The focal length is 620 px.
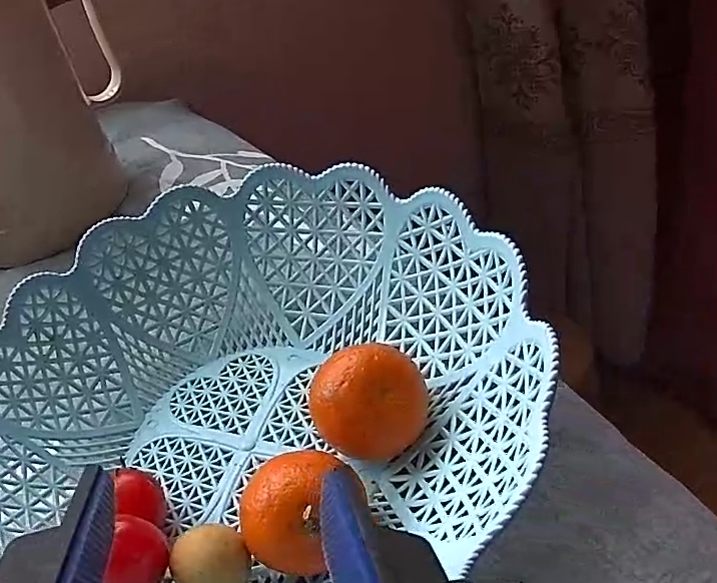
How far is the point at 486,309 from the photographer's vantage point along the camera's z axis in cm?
21.3

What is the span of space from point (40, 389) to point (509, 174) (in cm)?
80.7

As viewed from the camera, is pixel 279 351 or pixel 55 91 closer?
pixel 279 351

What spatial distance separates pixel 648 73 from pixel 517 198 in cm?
28.8

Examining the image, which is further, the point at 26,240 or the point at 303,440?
the point at 26,240

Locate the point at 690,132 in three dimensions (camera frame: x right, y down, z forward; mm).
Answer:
(504, -234, 800)

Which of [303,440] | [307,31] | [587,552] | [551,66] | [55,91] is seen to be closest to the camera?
[587,552]

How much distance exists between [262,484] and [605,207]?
84.0cm

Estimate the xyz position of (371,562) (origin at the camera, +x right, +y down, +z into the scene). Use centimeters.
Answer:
(0.3, 4.1, 8.7)

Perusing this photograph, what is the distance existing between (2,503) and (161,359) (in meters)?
0.10

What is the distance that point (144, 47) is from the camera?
23.59 inches

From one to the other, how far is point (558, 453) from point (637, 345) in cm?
91.0

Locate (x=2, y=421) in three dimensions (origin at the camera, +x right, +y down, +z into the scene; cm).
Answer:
(-13.8, 5.1, 20.9)

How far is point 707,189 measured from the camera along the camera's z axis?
2.674 ft

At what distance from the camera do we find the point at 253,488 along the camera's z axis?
0.18 m

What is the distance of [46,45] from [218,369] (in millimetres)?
236

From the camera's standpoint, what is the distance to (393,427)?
19.7cm

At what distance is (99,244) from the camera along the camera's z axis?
258 millimetres

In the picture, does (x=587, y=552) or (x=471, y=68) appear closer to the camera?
(x=587, y=552)

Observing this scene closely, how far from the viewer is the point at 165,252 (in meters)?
0.27

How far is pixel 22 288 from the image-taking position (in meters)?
0.23

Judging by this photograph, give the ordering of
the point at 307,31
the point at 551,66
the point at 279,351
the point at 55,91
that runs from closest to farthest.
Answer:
1. the point at 279,351
2. the point at 55,91
3. the point at 307,31
4. the point at 551,66

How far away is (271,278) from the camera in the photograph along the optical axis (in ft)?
0.90
